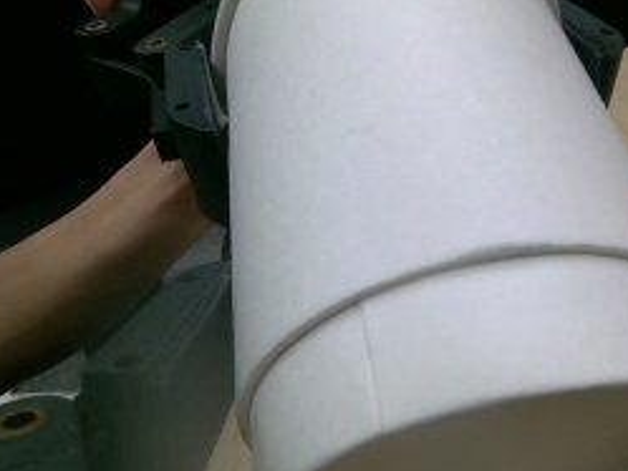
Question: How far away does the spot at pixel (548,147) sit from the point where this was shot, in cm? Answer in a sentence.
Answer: Relative to the camera, the spot at pixel (548,147) sits at a depth of 5.9 centimetres.

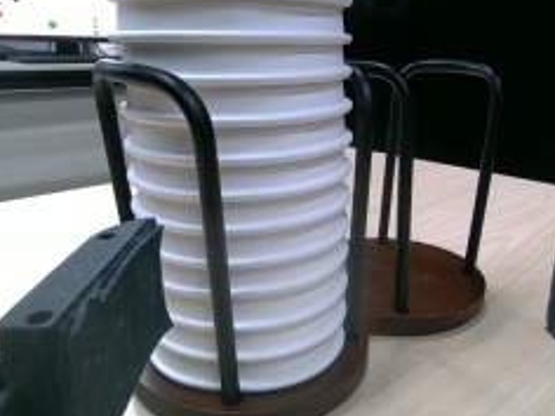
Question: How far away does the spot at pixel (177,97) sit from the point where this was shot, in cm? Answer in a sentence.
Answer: Relative to the camera, the spot at pixel (177,97) sits at a depth of 14.6 centimetres.

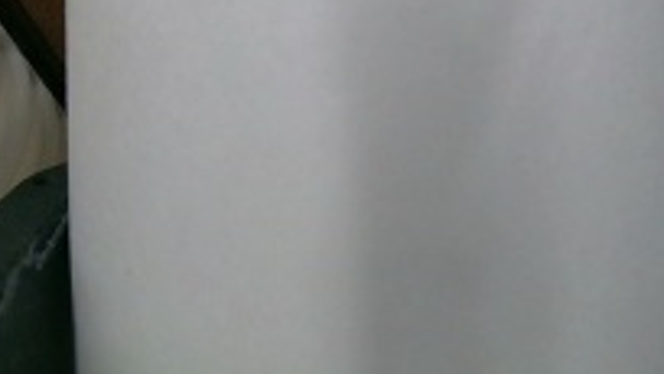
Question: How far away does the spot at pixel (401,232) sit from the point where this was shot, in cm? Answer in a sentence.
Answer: Relative to the camera, the spot at pixel (401,232) sits at a depth of 5.3 centimetres.

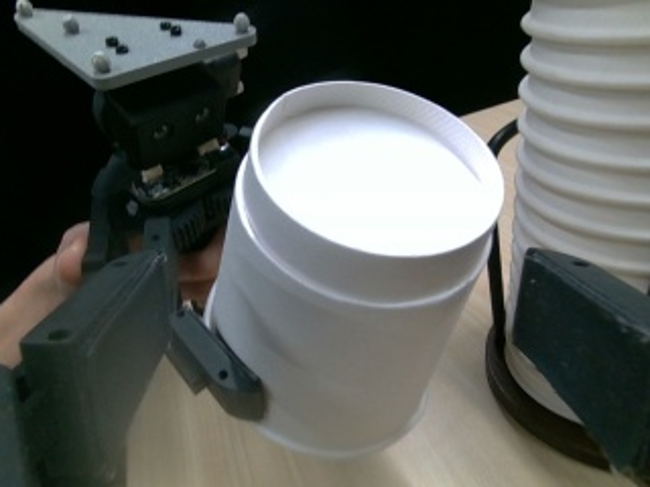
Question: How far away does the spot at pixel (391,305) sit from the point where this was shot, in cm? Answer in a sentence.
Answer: Relative to the camera, the spot at pixel (391,305) sits at a depth of 9.3 centimetres.

